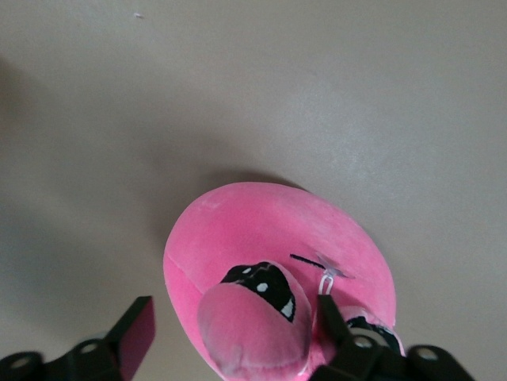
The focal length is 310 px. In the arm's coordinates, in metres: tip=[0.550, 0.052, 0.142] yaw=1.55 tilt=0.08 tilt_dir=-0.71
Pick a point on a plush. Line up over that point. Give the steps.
Plush: at (254, 249)
Spot straight below the gripper: (242, 268)
Gap right in the image ≈ 0.009 m
Gap up in the image ≈ 0.011 m
Image right, in the arm's axes = (cos(yaw), sin(yaw)) = (cos(1.55), sin(1.55)) = (0.021, 1.000)
Image up, in the arm's axes = (-sin(yaw), cos(yaw)) = (-1.000, 0.021)
Move = gap right × image right + gap up × image up = 0.009 × (0.021, 1.000) + 0.011 × (-1.000, 0.021) = (-0.011, 0.009) m
Goal = tip + move = (0.550, 0.052) + (-0.011, 0.009) = (0.539, 0.061) m
Length of the move = √((-0.011)² + 0.009²) = 0.014 m
Lined up to begin with (within 0.02 m)? 0.014 < 0.02, so yes
